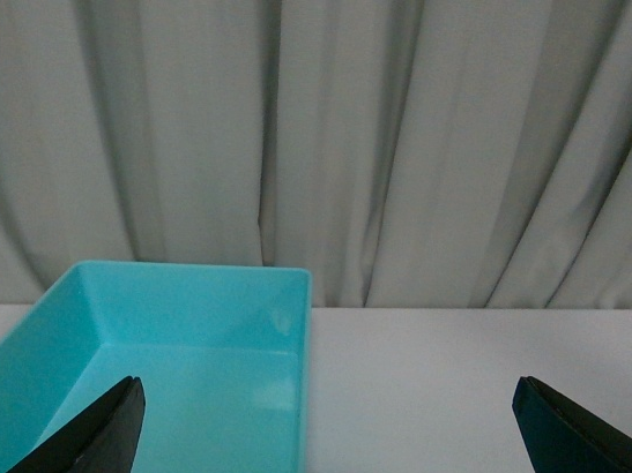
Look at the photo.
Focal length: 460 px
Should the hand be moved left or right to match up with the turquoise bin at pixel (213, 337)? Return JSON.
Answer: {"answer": "left"}
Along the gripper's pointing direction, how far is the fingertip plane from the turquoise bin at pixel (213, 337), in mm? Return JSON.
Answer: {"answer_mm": 323}
